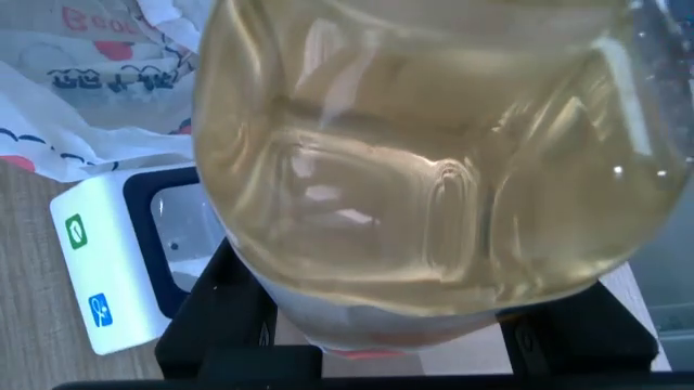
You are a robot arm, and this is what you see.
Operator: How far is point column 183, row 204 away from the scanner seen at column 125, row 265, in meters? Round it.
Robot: 0.05m.
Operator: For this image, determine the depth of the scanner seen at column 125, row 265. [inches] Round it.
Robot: 7in.
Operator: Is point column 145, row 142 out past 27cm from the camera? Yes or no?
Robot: No.
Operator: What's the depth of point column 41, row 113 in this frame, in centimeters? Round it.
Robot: 19cm.
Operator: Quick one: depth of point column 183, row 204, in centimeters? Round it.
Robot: 22cm.
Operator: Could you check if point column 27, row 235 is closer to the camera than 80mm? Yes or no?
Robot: No.
